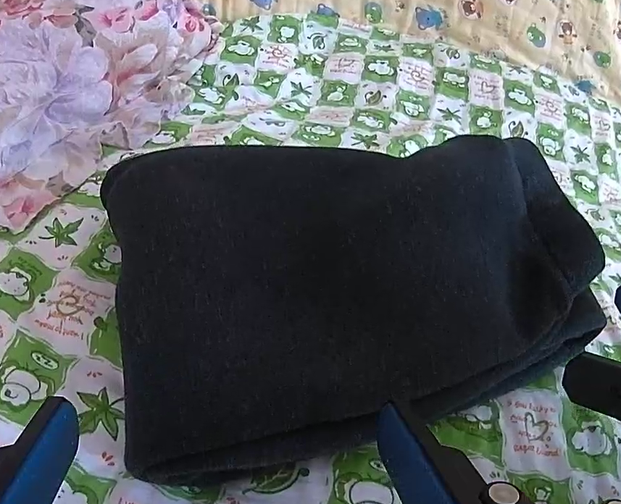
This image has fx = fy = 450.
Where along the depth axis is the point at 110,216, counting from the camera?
roughly 7.3 in
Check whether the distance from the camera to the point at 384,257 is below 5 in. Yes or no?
no
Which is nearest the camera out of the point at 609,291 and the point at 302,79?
the point at 609,291
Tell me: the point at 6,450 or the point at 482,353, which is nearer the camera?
the point at 6,450
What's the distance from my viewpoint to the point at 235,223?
roughly 6.8 in
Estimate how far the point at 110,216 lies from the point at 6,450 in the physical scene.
roughly 5.1 in
